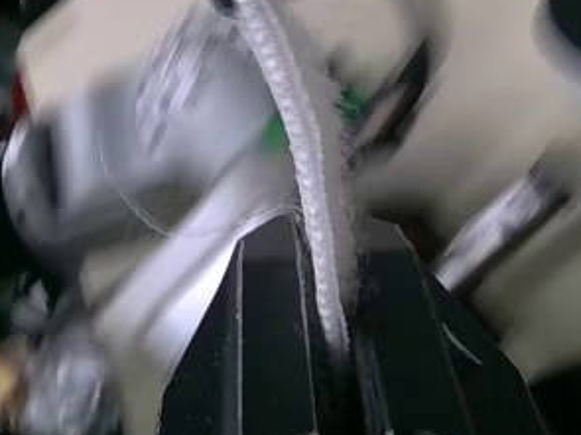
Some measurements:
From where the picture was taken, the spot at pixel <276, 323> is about 7 cm away.
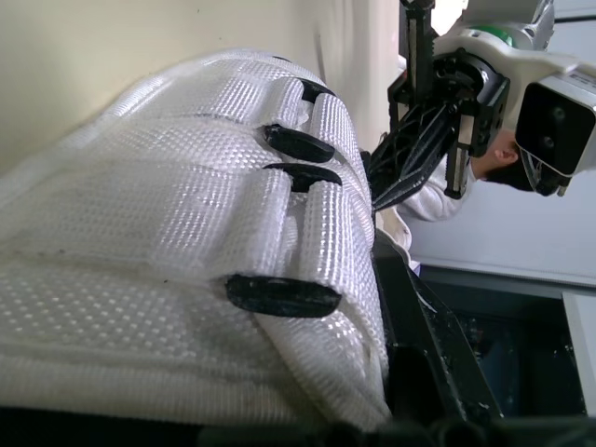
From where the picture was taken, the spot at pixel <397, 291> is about 6 cm away.
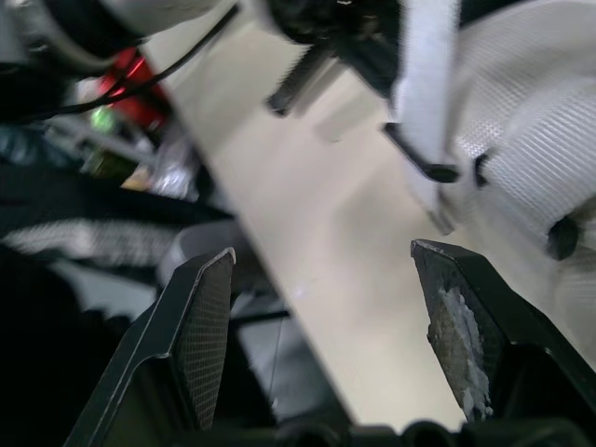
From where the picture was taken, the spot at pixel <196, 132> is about 28 cm away.
